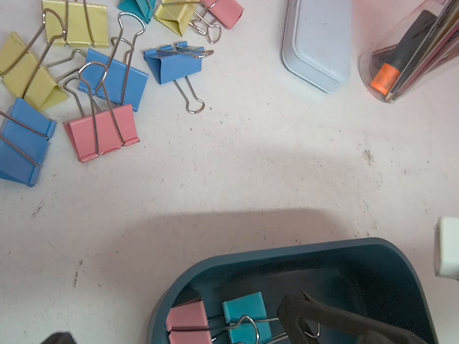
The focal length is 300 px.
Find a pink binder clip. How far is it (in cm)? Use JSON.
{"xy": [99, 134], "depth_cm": 24.6}
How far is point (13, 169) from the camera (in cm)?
20.8
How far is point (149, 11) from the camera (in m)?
0.307
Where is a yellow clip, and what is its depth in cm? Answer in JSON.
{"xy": [177, 8], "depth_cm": 30.5}
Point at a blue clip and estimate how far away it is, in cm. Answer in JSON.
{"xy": [20, 145], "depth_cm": 21.4}
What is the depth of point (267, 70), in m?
0.365
